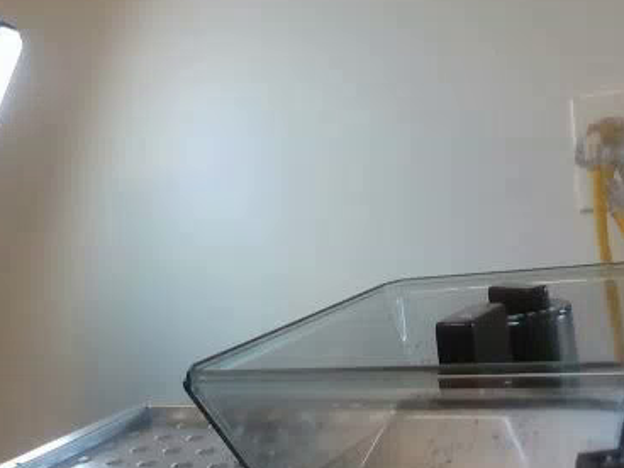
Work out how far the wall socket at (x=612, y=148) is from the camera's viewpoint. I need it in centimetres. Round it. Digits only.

105

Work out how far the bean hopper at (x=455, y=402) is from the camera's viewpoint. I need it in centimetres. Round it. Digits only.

26

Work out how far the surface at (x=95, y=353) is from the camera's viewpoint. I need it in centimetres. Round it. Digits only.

137

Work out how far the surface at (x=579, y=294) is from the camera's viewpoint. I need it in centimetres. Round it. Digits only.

38

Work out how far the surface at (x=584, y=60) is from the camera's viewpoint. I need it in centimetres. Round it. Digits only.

107

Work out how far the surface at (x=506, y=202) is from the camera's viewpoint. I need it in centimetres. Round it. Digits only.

111

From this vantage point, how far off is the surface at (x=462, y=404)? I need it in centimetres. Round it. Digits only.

26

